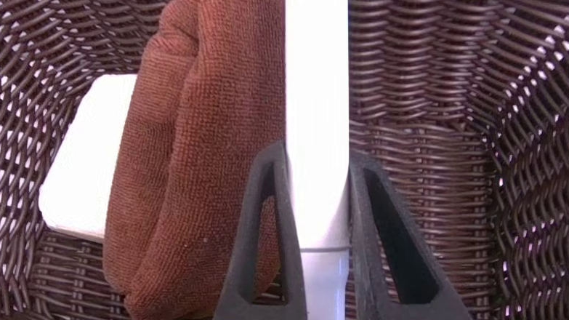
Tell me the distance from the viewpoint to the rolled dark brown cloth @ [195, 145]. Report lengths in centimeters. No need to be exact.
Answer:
16cm
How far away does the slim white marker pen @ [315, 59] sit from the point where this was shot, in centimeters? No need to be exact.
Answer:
13cm
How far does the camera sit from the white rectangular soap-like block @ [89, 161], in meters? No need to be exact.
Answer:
0.23m
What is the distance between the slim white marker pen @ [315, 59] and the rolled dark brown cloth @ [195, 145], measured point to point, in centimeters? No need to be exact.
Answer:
5cm
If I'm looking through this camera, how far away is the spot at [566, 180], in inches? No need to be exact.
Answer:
8in
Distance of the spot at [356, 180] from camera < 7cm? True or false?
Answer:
false
